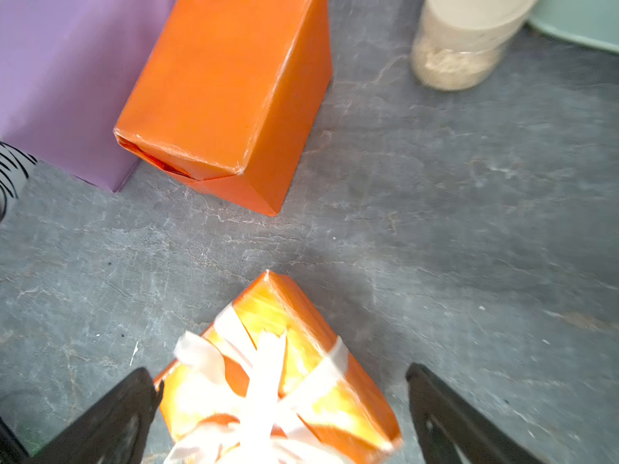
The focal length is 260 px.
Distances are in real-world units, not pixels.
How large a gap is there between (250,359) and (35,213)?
1.415 ft

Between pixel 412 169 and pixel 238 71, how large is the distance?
18.8 centimetres

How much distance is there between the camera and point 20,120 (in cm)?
21.3

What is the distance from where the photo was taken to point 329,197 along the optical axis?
0.28m

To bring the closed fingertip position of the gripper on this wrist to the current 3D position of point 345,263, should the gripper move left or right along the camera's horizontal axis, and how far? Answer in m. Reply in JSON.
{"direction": "right", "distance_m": 0.045}

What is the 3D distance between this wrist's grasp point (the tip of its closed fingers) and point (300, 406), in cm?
9.3

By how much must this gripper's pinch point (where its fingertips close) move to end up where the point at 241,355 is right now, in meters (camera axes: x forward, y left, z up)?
(0.089, 0.039, -0.033)

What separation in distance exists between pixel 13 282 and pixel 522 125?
655 millimetres

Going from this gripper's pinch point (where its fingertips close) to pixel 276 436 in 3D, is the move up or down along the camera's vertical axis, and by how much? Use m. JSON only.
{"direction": "down", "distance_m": 0.072}

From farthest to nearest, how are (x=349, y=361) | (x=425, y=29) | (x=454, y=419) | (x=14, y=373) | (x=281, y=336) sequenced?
(x=14, y=373) > (x=425, y=29) > (x=349, y=361) > (x=281, y=336) > (x=454, y=419)

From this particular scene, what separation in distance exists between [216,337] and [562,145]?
339 millimetres

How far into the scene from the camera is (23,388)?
11.45 inches

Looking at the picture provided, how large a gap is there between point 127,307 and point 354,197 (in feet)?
0.97

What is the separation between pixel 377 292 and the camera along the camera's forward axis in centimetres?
25.7

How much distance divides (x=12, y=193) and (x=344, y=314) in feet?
1.96

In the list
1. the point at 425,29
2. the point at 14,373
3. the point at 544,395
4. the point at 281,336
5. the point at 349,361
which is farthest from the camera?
the point at 14,373

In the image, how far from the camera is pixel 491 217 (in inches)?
10.16

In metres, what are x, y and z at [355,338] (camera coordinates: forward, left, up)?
(0.251, -0.041, -0.094)

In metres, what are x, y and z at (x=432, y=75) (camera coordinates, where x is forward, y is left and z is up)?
(0.275, -0.121, 0.145)

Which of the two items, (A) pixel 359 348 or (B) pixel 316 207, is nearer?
(A) pixel 359 348

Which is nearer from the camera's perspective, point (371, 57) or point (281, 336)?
point (281, 336)

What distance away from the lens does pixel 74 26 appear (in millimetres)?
223

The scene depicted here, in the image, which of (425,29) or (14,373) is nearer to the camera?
(425,29)

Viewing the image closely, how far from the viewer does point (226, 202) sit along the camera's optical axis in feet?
1.00

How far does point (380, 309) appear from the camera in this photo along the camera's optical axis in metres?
0.25

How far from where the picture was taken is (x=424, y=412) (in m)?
0.09

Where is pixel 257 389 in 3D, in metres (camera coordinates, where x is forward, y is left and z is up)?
(0.170, 0.035, -0.098)
